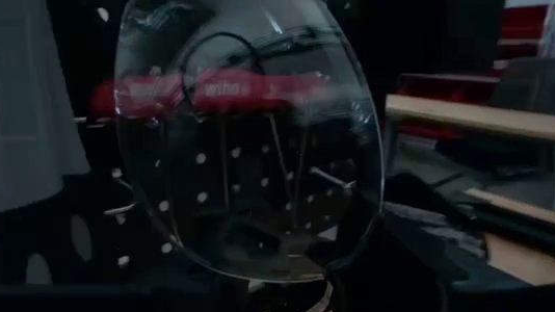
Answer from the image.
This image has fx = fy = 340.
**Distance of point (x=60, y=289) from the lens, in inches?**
1.4

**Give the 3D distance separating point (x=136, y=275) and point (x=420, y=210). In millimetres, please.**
250

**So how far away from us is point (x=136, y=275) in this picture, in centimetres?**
24.0

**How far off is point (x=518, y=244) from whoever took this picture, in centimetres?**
46.2

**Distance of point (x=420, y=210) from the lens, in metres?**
0.316

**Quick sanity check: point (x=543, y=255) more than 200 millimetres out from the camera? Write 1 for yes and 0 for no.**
1

